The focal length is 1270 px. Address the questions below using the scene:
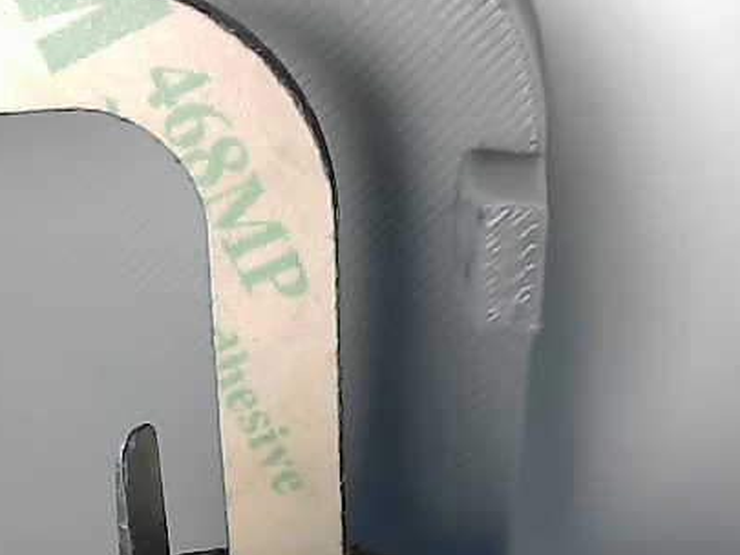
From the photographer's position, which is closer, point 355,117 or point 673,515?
point 355,117

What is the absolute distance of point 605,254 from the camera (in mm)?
187

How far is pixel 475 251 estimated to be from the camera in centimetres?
11.3

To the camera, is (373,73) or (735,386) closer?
(373,73)

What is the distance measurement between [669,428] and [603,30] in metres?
0.06

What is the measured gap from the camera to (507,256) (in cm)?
11.2

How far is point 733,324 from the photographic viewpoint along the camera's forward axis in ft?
0.62

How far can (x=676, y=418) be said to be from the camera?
0.19m

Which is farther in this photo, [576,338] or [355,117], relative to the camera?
[576,338]

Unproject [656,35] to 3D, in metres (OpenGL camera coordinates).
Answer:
(0.042, 0.036, -0.176)

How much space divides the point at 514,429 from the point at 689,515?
7.3 cm

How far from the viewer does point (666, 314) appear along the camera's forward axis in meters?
0.19

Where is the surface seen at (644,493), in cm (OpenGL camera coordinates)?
(4.5, -3.5, -19.9)

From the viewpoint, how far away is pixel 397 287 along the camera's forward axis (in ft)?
0.45

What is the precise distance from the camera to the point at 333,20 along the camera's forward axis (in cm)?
12.7

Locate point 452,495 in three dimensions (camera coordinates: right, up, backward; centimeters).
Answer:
(1.0, -2.5, -14.5)

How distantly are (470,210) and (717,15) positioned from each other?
8.0cm

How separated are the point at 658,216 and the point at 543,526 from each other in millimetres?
56

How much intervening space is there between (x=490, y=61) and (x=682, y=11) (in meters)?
0.06

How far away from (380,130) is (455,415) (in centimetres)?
3.3

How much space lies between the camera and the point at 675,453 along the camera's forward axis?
0.20 meters
